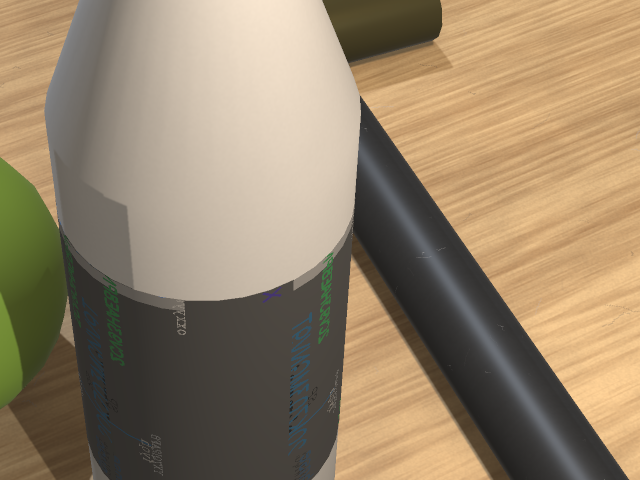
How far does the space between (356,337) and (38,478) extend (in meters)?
0.097

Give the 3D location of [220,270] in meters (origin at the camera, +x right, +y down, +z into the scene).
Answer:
(-0.018, 0.006, 0.276)

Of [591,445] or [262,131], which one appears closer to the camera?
[262,131]

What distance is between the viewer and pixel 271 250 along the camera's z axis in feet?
0.908

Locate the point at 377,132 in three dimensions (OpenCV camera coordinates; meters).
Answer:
(0.017, -0.032, 0.450)

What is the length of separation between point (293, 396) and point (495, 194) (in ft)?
0.563

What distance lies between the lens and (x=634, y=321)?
434mm

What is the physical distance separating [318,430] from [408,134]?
0.172m

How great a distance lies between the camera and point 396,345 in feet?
1.394

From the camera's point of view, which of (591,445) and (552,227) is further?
(552,227)

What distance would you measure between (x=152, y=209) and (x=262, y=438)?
73 mm

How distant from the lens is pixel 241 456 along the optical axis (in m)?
0.320

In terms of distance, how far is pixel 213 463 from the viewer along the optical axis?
0.321 m

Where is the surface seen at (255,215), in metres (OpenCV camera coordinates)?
(-0.012, -0.004, 0.268)

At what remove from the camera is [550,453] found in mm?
372

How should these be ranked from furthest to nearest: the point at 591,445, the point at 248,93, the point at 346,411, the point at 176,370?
1. the point at 346,411
2. the point at 591,445
3. the point at 176,370
4. the point at 248,93

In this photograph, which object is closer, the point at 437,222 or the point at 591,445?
the point at 591,445

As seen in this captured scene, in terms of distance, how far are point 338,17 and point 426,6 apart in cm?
3.1

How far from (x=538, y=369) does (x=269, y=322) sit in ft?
0.393

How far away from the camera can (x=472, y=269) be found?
0.413 m

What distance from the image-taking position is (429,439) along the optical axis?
403mm

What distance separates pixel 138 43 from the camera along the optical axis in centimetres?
25.3

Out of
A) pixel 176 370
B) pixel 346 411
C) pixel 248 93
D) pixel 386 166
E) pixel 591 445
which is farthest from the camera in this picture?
pixel 386 166
